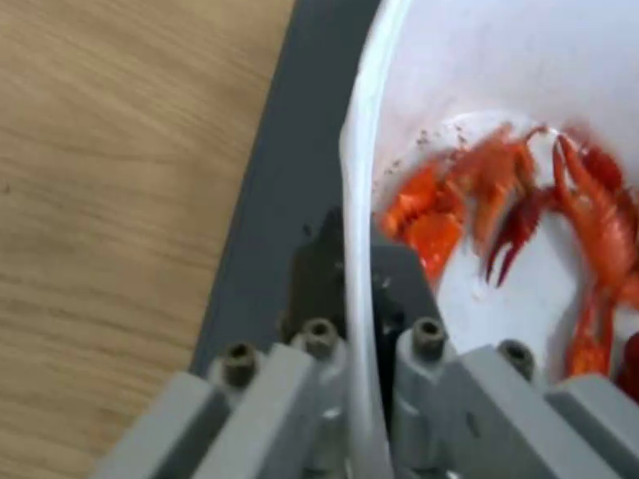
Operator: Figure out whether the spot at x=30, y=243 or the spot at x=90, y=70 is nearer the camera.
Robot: The spot at x=30, y=243
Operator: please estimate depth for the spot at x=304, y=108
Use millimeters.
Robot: 193 mm
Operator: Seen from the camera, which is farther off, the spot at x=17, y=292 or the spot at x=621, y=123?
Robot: The spot at x=621, y=123
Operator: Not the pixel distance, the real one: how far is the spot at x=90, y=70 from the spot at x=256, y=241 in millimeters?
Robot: 97 mm
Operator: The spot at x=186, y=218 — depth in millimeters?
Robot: 169 mm
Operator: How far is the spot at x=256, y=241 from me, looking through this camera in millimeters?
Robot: 170 mm
